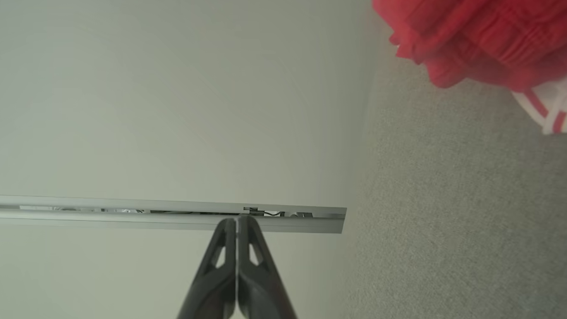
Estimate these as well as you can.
(1) Which of the spot at pixel (536, 186) and the spot at pixel (318, 137) is at the front, depth-wise?
Solution: spot at pixel (536, 186)
(2) Is the distance from the camera to the spot at pixel (404, 246) greater than the distance to the spot at pixel (370, 221)?
Solution: no
(3) Looking at this photo, what's the depth of the spot at pixel (358, 193), in centimetres? Round it. Leave out the unit.
Solution: 40
